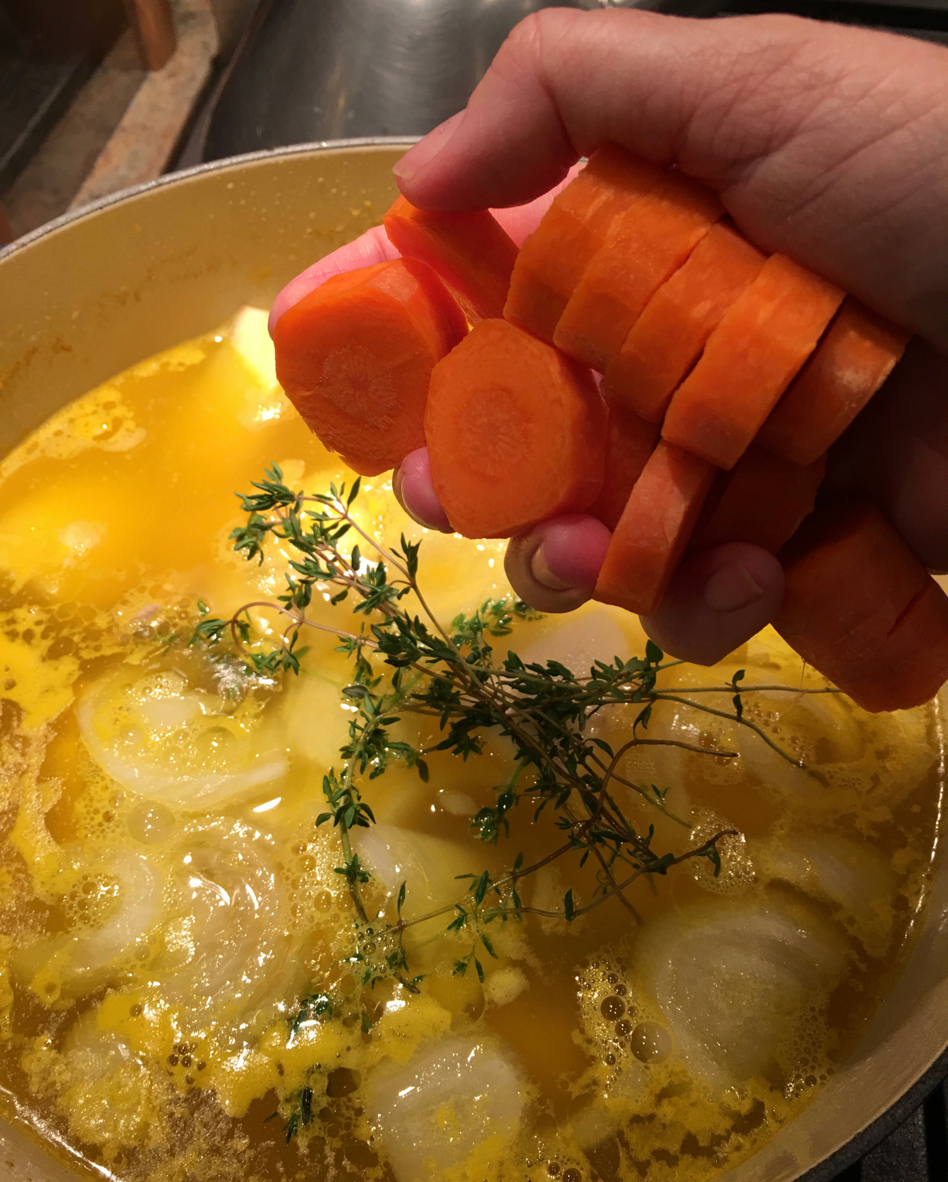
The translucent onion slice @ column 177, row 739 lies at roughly 24.3 centimetres from the camera.
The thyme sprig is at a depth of 21.3 centimetres.
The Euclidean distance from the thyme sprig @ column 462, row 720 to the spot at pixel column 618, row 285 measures 8.9 centimetres.
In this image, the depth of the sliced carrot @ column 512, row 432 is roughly 17.8 centimetres.
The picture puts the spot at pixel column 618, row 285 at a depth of 16.2 centimetres.
